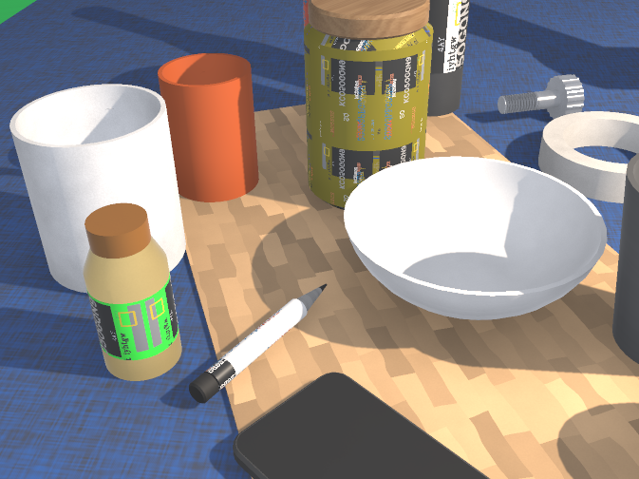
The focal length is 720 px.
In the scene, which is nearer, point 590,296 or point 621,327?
point 621,327

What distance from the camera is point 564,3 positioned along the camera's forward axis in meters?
0.921

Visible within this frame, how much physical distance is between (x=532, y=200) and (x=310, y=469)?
0.238 metres

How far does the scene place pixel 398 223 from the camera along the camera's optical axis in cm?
46.7

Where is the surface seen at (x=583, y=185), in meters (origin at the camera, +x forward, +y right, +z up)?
(0.522, 0.191, 0.039)

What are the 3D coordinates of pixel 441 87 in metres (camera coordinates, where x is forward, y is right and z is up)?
(0.625, 0.107, 0.132)

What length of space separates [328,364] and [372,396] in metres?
0.038

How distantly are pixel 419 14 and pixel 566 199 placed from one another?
0.475ft

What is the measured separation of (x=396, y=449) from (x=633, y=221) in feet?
0.510

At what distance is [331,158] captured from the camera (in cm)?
48.6

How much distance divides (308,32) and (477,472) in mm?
288

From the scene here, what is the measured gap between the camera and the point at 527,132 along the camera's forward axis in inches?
24.19

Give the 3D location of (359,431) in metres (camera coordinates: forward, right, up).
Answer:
(0.335, 0.018, -0.089)

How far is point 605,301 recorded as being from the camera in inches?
16.65

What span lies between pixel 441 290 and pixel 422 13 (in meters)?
0.185

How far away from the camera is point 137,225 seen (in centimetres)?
34.0

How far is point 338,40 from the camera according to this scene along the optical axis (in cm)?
44.2

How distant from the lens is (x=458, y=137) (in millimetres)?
604

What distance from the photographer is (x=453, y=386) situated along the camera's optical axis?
369mm

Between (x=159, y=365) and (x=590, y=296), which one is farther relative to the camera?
(x=590, y=296)
